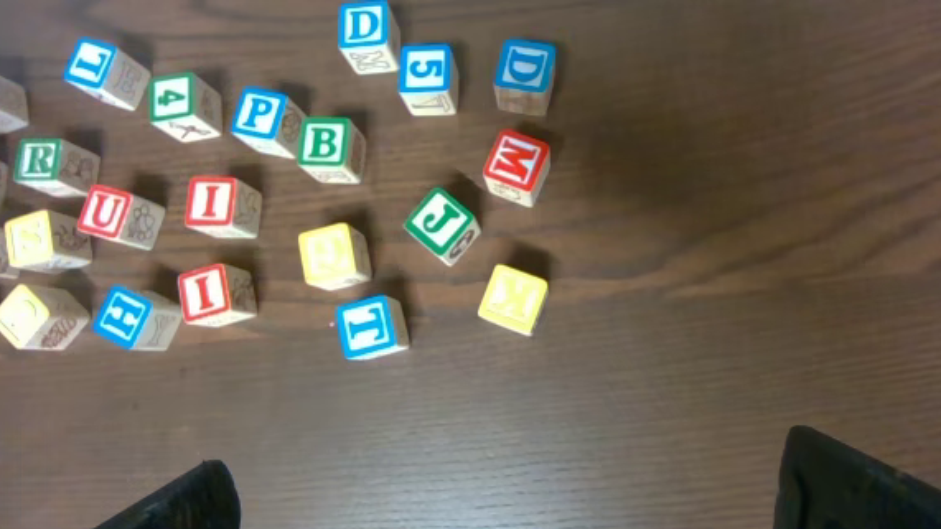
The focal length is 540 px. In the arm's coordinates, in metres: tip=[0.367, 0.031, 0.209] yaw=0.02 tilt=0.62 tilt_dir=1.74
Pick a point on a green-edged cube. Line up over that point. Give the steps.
Green-edged cube: at (183, 98)
Where the gripper would land: (532, 423)
Offset right in the picture ≈ -0.212 m
Offset up in the picture ≈ 0.195 m
Picture right, in the arm's axes = (cos(yaw), sin(yaw)) = (cos(0.02), sin(0.02)) = (1.000, 0.020)
Picture up, in the arm's axes = (-sin(yaw), cos(yaw)) = (-0.020, 1.000)
Move = offset right × picture right + offset up × picture up = -0.212 × (1.000, 0.020) + 0.195 × (-0.020, 1.000) = (-0.216, 0.191) m
New position = tip + move = (0.367, 0.031) + (-0.216, 0.191) = (0.151, 0.222) m
Length of the move = √((-0.216)² + 0.191²) = 0.288 m
Lined up to begin with (within 0.02 m)? 0.288 ≥ 0.02, so no
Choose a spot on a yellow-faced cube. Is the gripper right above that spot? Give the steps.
Yellow-faced cube: at (516, 294)
Where the gripper would land: (532, 423)
Offset right in the picture ≈ -0.007 m
Offset up in the picture ≈ 0.069 m
Picture right, in the arm's axes = (cos(yaw), sin(yaw)) = (cos(0.02), sin(0.02)) = (1.000, 0.020)
Picture up, in the arm's axes = (-sin(yaw), cos(yaw)) = (-0.020, 1.000)
Move = offset right × picture right + offset up × picture up = -0.007 × (1.000, 0.020) + 0.069 × (-0.020, 1.000) = (-0.008, 0.069) m
New position = tip + move = (0.367, 0.031) + (-0.008, 0.069) = (0.359, 0.100) m
Length of the move = √((-0.008)² + 0.069²) = 0.069 m
Lined up (within 0.02 m)? 0.069 ≥ 0.02, so no
